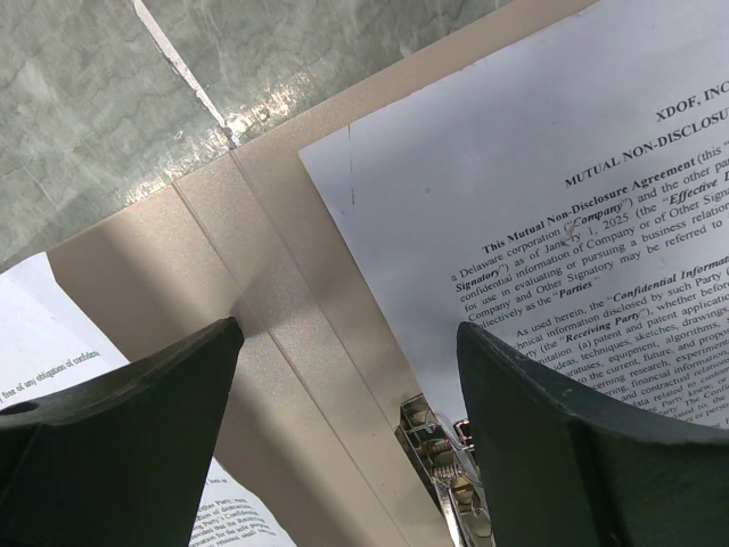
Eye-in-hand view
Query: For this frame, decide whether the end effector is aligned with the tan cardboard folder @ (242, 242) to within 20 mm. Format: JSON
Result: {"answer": false}
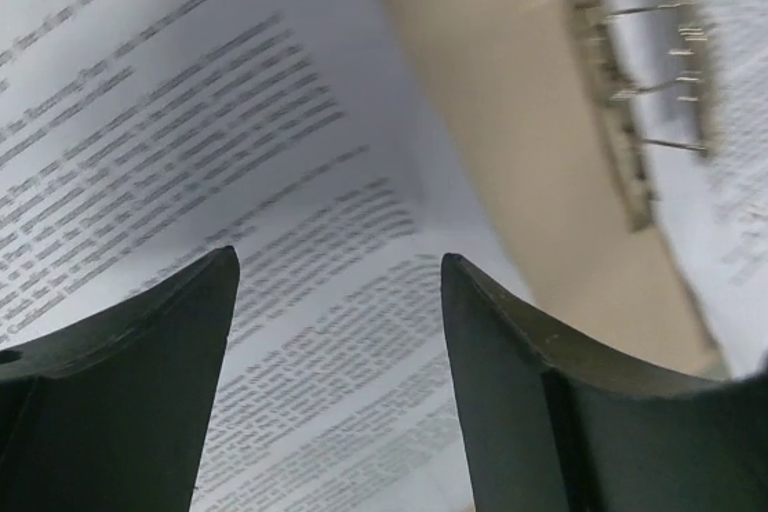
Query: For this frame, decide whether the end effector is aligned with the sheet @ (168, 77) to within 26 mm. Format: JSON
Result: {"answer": false}
